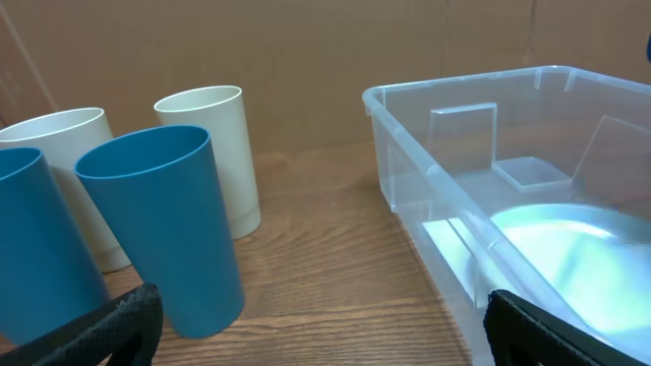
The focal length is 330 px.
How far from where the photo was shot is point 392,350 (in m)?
0.257

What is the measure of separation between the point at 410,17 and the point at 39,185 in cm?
51.7

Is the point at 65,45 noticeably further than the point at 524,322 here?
Yes

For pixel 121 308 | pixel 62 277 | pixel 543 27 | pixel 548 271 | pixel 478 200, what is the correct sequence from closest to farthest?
pixel 121 308 < pixel 62 277 < pixel 548 271 < pixel 478 200 < pixel 543 27

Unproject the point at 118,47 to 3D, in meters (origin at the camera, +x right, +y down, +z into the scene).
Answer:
(-0.327, -0.215, 0.512)

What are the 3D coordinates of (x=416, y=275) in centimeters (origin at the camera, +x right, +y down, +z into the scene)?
(8.7, 8.9, 32.1)

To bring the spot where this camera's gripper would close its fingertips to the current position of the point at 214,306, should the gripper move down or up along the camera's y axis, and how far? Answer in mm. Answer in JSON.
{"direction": "down", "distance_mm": 68}

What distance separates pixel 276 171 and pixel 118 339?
0.478m

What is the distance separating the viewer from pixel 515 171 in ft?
1.496

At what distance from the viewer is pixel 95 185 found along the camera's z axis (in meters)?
0.203

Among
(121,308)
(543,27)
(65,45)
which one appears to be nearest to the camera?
(121,308)

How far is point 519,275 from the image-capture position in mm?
137

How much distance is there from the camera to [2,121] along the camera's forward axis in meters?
0.560

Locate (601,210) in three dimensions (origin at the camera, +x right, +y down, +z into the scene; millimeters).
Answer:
(298, 29, 354)

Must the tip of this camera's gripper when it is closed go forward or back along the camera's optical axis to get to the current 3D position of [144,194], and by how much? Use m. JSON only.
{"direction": "forward", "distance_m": 0.110}

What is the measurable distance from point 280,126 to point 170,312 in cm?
39.3

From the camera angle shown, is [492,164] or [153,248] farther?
[492,164]

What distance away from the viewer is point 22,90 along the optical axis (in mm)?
535

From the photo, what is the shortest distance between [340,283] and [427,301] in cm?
8.2

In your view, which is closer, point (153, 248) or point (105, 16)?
point (153, 248)

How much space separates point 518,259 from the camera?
14.5 cm

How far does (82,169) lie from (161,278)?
0.307ft

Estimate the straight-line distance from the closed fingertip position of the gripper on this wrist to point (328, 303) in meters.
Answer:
0.221

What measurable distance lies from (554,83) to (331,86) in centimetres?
32.5

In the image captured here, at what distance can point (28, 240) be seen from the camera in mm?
226

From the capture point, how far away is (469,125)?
17.07 inches

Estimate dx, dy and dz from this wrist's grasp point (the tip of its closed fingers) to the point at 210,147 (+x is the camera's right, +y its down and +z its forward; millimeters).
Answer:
(-84, -60, 144)
